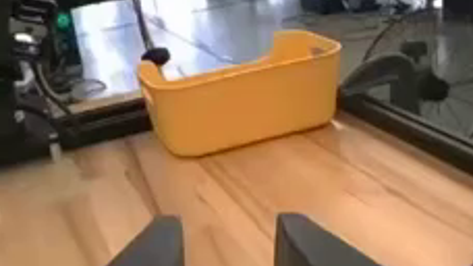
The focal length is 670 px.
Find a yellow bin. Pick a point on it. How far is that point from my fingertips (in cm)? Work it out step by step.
Where the fingertips would meet: pixel (233, 241), depth ~ 10.9 cm
Yellow bin: pixel (227, 109), depth ~ 65.1 cm
Forward = object depth - fingertip depth = 65.1 - 10.9 = 54.2 cm
Right of the fingertips ~ 4.7 cm
Down from the fingertips ~ -3.5 cm
Total distance = sqrt(forward**2 + right**2 + down**2) = sqrt(54.2**2 + 4.7**2 + (-3.5)**2) = 54.5 cm
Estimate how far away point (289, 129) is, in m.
0.677
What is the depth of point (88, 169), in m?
0.688
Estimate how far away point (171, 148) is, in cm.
67.6
